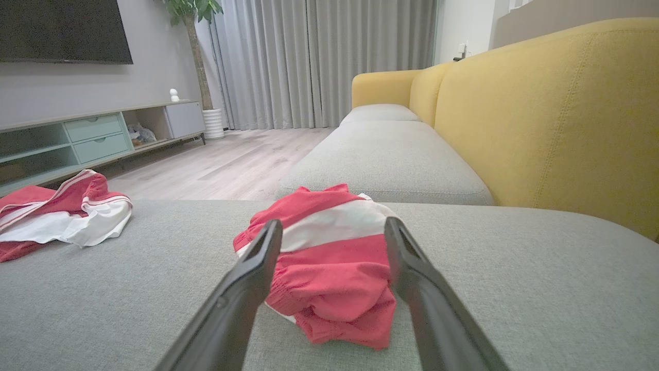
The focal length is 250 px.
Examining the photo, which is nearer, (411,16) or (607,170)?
(607,170)

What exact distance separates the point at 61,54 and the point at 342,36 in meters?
2.78

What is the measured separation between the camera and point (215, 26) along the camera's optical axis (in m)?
3.38

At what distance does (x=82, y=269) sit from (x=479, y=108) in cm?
103.5

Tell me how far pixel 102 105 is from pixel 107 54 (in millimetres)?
432

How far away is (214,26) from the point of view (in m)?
3.37

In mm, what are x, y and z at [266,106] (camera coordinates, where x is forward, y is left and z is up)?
(3703, 929, 1457)

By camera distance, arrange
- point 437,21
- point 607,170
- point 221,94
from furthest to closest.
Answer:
point 221,94
point 437,21
point 607,170

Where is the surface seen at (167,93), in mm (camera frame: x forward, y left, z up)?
(2803, 1823, 1264)

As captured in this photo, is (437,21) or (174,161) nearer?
(174,161)

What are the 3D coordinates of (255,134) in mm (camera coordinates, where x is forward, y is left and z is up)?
(3436, 1008, 966)

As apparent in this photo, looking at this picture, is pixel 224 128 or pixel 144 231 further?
pixel 224 128

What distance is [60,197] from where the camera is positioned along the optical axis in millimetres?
408

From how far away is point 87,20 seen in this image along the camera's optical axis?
1879 mm

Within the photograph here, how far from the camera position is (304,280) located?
0.570 ft

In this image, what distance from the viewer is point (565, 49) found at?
1.534 feet

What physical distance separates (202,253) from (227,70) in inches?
158.98

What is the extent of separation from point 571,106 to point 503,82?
0.26 metres

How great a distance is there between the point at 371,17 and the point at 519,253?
363.7 centimetres

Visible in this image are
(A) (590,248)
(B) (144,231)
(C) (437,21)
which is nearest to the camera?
(A) (590,248)

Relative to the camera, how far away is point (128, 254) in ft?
1.09

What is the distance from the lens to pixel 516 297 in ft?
0.79

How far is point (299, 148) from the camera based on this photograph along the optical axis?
100.38 inches
